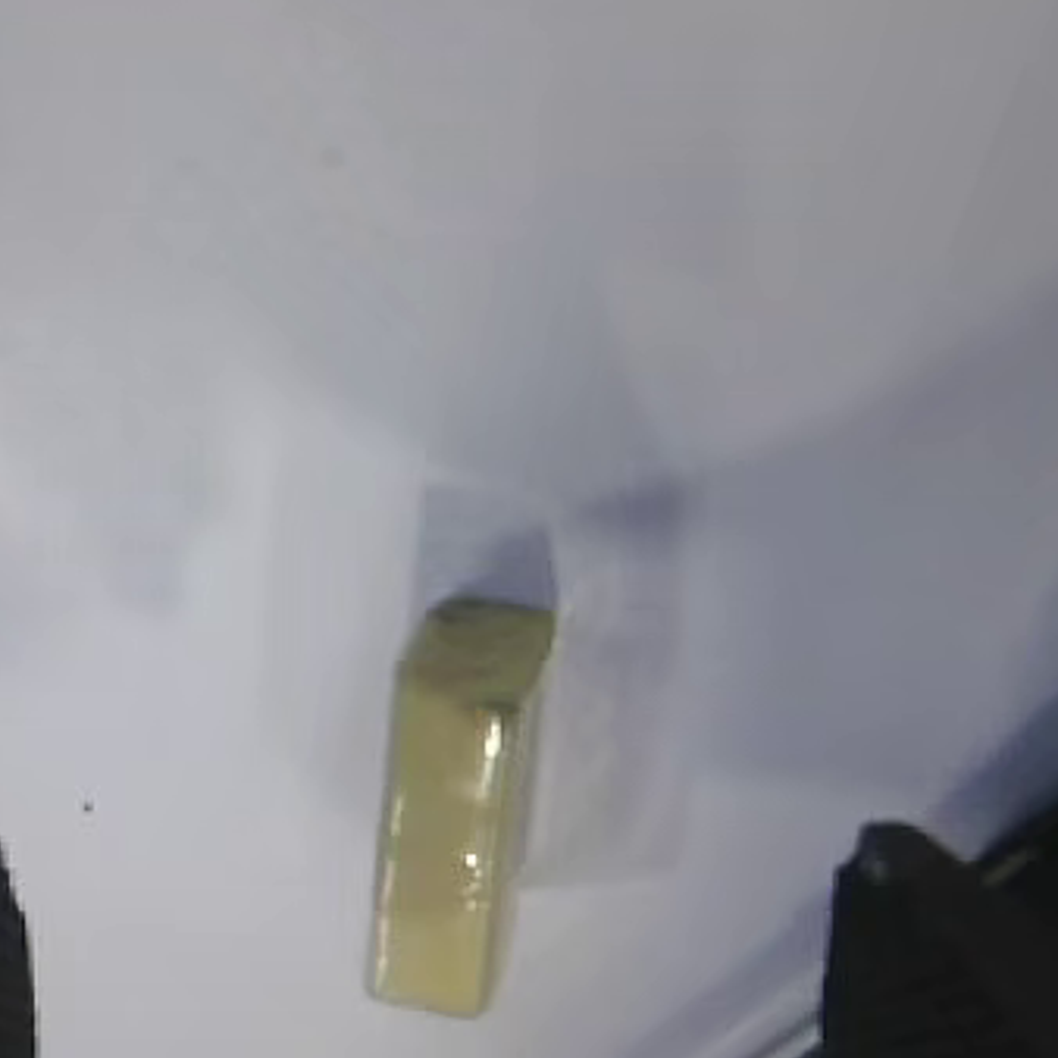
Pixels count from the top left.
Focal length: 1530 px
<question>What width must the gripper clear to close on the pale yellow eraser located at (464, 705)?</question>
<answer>12 mm</answer>
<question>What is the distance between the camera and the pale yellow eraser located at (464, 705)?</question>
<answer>131 mm</answer>
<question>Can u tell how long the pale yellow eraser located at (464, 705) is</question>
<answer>38 mm</answer>
